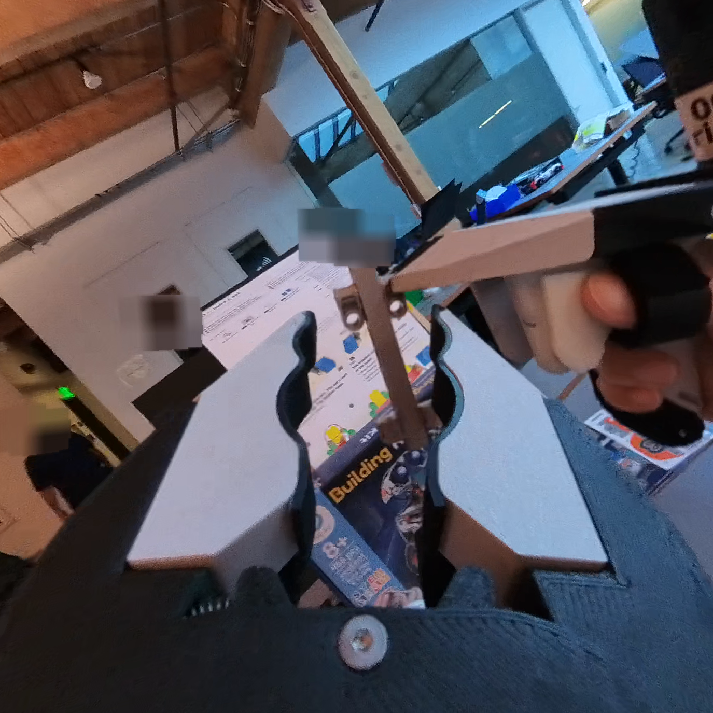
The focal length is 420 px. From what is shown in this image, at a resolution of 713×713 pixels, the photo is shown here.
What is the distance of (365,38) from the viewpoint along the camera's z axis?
4.602 metres

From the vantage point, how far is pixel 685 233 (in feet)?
0.409

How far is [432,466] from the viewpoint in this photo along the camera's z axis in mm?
77

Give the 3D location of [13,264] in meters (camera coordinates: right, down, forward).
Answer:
(-3.155, -0.851, 4.022)

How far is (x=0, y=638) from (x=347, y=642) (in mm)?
46

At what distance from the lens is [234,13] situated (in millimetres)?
3570

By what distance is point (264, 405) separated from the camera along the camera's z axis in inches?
3.69

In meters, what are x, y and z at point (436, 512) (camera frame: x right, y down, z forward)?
(0.014, 0.027, 0.073)

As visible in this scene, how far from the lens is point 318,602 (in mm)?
698

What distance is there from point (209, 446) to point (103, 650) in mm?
35

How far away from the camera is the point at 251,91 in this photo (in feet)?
13.921

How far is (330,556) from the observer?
0.506 m

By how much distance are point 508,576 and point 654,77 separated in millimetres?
5165

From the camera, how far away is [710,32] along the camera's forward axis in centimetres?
15.2

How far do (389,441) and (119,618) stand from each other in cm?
11.2

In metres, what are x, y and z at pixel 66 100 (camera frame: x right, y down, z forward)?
(-2.358, -2.089, 3.519)
